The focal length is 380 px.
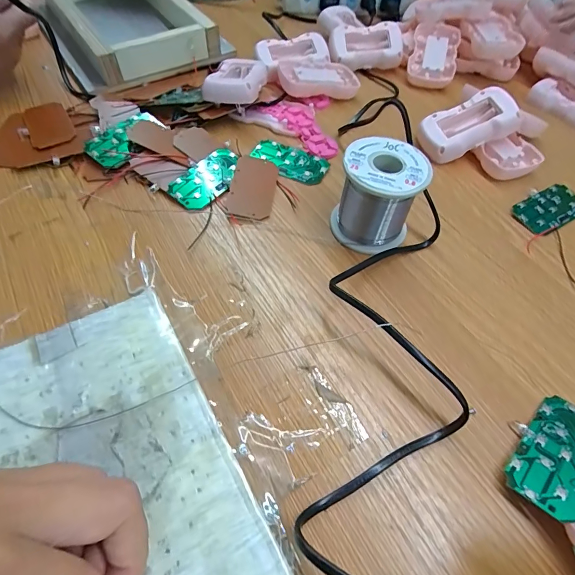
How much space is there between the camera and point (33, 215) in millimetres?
306

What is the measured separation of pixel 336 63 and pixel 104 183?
11.98 inches

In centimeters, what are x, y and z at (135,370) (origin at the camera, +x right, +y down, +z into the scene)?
(-9.2, 5.0, 23.0)

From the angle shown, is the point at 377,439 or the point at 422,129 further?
the point at 422,129

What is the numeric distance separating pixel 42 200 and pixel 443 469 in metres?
0.356

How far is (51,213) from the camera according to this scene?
31.0 centimetres

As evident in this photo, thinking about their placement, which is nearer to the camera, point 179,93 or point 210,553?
point 210,553

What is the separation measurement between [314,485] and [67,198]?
0.293m

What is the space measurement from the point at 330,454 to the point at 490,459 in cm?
9.2

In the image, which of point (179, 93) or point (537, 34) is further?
point (537, 34)

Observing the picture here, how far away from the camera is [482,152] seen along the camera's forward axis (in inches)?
14.53

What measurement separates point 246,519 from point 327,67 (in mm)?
454

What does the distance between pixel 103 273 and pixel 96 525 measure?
0.182 meters

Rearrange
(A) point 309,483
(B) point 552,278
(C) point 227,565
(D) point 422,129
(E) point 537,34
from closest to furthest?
(C) point 227,565
(A) point 309,483
(B) point 552,278
(D) point 422,129
(E) point 537,34

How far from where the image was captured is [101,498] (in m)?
0.141

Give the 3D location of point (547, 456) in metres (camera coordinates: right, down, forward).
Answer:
(0.146, 0.095, 0.213)

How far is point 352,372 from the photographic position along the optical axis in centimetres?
24.3

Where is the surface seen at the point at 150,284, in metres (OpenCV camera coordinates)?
(-0.098, -0.002, 0.271)

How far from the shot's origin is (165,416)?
0.217 m

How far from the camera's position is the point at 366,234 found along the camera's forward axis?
0.984 ft

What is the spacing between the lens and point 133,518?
14.8cm

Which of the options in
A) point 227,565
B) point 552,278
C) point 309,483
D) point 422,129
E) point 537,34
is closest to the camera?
point 227,565

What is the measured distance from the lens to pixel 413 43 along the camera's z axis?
0.474 meters
